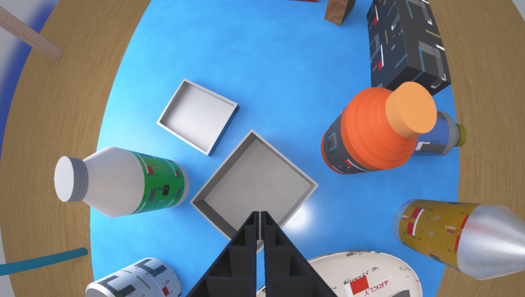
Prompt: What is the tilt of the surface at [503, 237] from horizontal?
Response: 66 degrees

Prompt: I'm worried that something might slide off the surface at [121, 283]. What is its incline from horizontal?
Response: 90 degrees

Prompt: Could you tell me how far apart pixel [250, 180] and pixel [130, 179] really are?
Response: 13 centimeters

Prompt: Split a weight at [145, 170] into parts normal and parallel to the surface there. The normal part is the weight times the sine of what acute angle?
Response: 0 degrees

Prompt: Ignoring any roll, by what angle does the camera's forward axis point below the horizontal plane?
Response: 79 degrees

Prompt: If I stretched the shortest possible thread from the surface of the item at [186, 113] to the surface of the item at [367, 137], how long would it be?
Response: 10 centimeters

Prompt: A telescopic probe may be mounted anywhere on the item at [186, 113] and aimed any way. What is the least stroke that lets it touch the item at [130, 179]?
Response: 3 centimeters

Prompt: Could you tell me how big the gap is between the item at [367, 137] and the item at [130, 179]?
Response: 16 centimeters

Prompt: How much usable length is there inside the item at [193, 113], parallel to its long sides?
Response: 8 centimeters

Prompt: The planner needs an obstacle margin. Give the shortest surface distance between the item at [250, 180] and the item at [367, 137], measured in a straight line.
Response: 3 centimeters

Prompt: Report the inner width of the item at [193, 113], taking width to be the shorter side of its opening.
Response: 6 centimeters

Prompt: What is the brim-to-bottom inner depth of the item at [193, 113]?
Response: 1 centimeter

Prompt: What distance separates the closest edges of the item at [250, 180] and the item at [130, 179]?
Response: 2 centimeters

